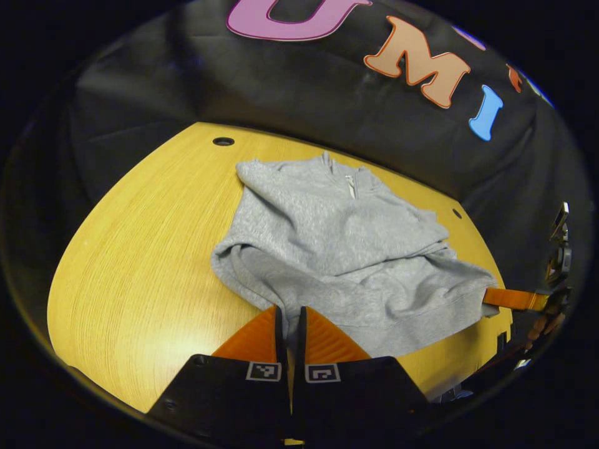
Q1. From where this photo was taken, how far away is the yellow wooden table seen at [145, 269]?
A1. about 18.3 cm

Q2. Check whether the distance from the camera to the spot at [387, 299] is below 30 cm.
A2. yes

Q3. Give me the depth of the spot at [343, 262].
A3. about 24.7 cm

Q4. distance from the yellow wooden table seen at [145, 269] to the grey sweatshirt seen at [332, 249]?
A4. about 23.7 cm

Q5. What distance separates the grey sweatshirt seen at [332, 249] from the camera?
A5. about 24.7 cm

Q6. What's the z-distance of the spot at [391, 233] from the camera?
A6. about 29.9 cm

